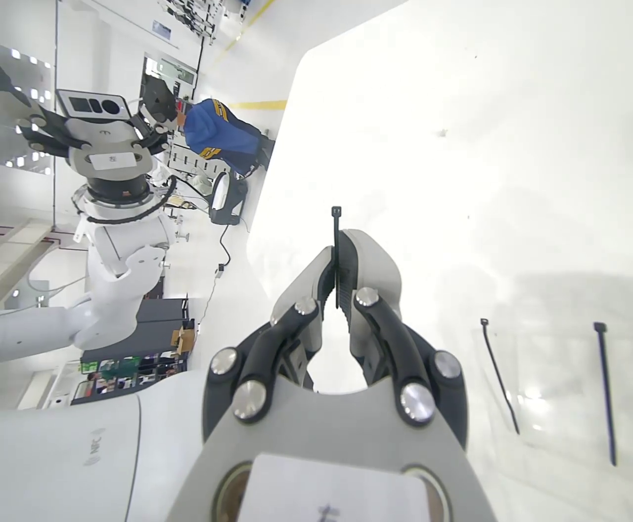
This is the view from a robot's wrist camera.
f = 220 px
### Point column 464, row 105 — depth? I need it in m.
0.237 m

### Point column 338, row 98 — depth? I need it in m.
0.422 m

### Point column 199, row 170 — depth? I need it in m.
3.348 m

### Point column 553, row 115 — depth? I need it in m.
0.179 m

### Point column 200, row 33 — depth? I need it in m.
4.751 m

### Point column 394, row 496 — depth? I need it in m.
0.042 m

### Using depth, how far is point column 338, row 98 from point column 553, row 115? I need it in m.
0.346 m

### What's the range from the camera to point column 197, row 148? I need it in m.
1.975 m

